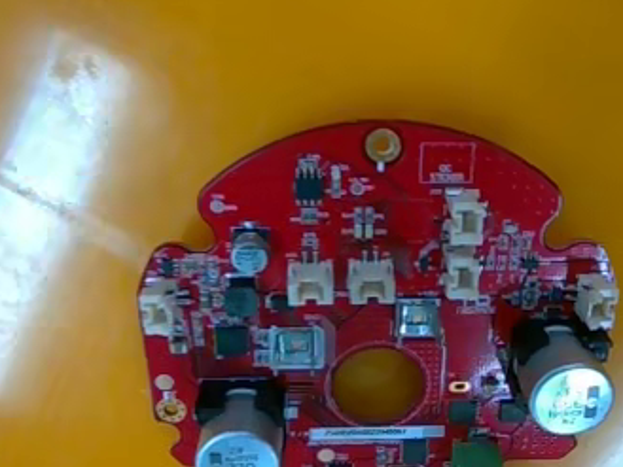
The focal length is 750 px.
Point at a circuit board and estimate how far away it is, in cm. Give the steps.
Location: (442, 252)
Endpoints: (144, 349), (614, 292)
Size in the image = sqrt((614 - 144)^2 + (349 - 292)^2) = 473 px
Real size ≈ 9.0 cm
Depth = focal length * real size / size in the image = 750 * 9.0 / 473 = 14.3 cm
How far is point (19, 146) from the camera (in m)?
0.14
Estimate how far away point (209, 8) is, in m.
0.14
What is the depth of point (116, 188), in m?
0.15
